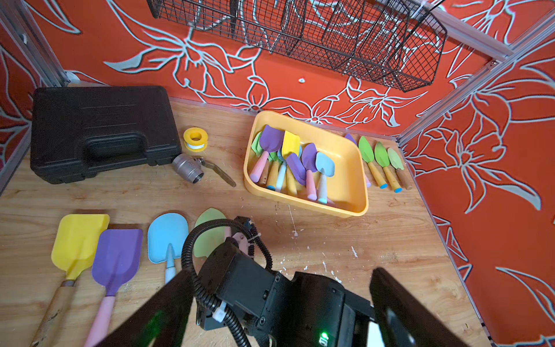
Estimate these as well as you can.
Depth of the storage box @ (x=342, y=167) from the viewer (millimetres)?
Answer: 660 mm.
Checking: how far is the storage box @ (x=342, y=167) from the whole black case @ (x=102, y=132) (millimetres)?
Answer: 630 mm.
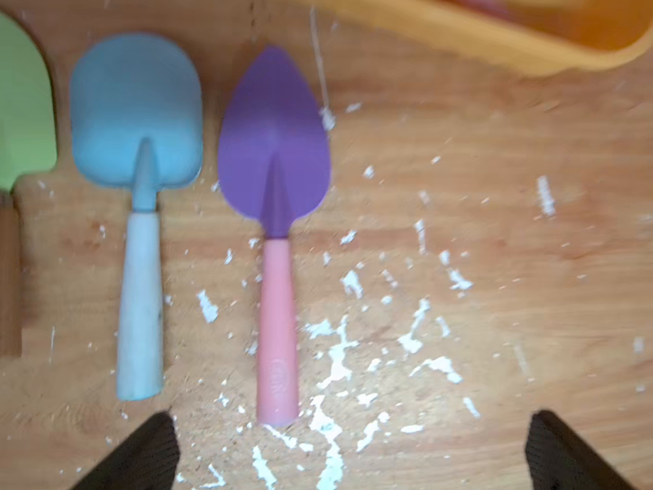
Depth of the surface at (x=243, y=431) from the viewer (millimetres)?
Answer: 275 mm.
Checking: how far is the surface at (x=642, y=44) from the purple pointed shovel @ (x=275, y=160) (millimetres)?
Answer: 227 mm.
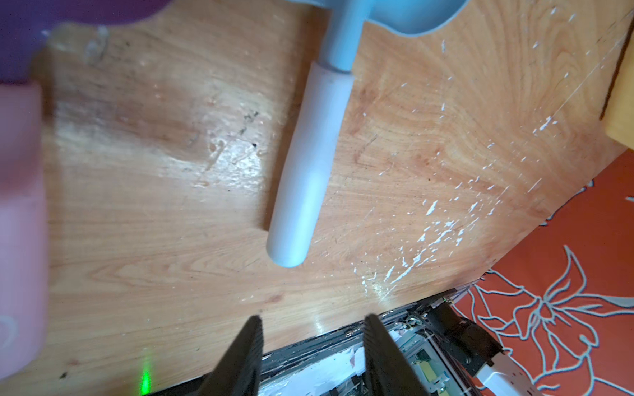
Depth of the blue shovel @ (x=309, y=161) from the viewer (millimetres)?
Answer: 106 mm.
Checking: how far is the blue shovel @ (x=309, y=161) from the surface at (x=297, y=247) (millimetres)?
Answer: 52 mm.
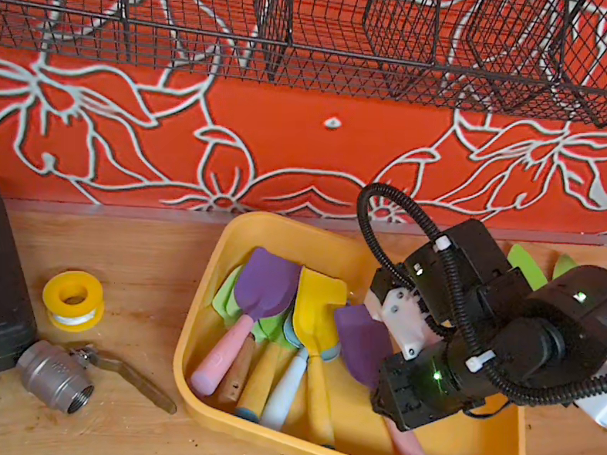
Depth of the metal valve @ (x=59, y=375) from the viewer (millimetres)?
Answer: 453 mm.
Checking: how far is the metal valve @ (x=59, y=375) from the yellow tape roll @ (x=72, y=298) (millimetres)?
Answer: 120 mm.
